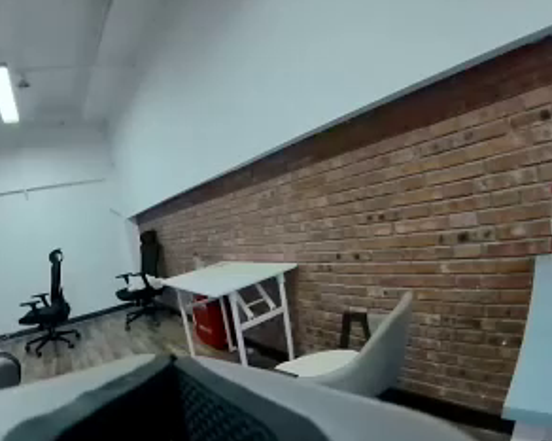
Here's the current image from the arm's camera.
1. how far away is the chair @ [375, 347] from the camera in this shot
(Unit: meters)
0.755 m.
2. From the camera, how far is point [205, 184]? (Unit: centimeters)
237.8 cm.
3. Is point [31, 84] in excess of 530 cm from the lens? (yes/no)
No.
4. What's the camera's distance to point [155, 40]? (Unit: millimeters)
2215 mm.
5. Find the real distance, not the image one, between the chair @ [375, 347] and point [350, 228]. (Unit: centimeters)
81.1 cm.
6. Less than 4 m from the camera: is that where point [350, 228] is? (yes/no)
Yes.
